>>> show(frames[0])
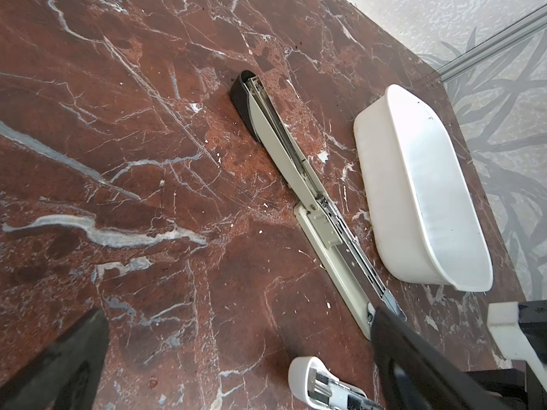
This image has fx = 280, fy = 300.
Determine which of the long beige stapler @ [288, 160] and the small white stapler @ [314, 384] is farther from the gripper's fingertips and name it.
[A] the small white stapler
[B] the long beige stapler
[B] the long beige stapler
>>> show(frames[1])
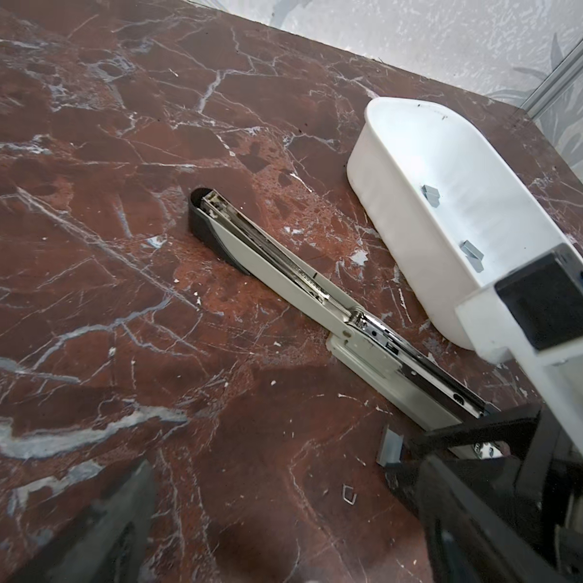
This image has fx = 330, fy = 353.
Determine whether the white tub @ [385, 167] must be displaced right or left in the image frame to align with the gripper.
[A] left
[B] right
[A] left
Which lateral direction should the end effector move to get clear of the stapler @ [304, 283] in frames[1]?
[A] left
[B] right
[A] left
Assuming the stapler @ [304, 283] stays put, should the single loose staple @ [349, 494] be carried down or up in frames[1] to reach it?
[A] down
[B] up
[B] up
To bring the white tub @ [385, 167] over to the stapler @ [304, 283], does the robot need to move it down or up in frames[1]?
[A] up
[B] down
[B] down
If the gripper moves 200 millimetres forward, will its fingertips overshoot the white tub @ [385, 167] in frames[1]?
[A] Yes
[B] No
[B] No
